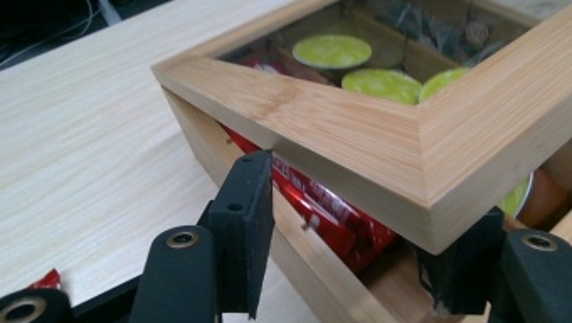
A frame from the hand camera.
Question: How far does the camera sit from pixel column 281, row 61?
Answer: The depth is 10 in.

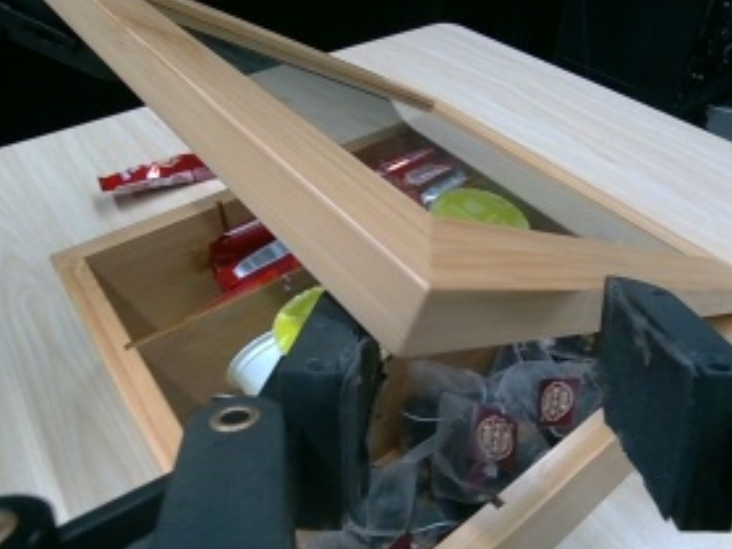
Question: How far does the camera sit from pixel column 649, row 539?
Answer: The depth is 9 in.

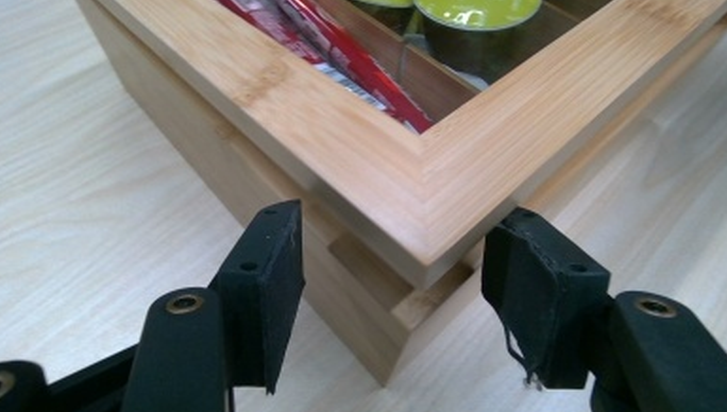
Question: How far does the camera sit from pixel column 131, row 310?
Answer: The depth is 7 in.

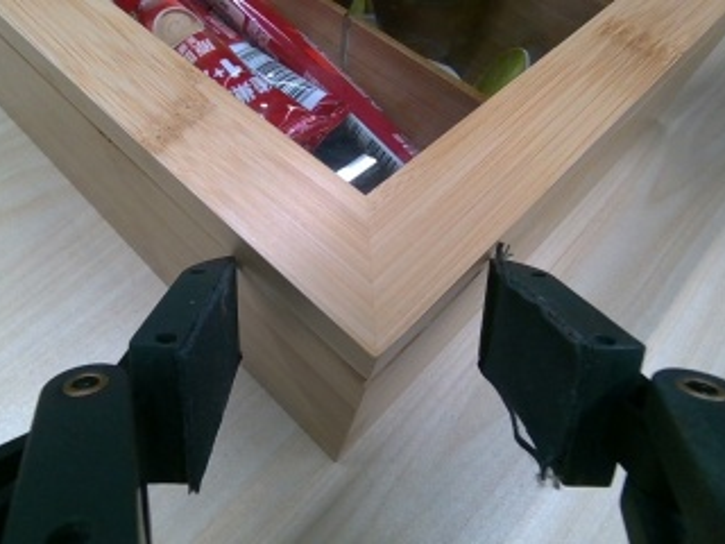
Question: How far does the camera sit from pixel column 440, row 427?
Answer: The depth is 6 in.

